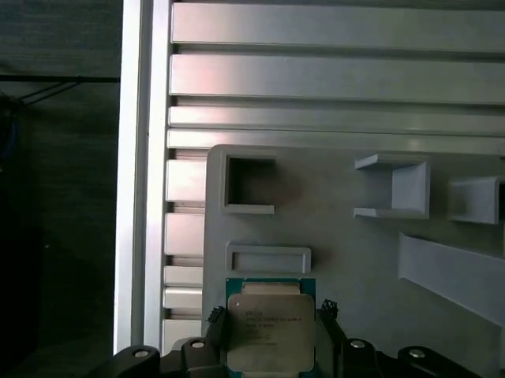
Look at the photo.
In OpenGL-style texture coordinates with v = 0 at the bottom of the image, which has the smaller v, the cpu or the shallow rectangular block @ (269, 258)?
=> the cpu
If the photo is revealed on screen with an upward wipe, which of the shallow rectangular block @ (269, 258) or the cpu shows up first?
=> the cpu
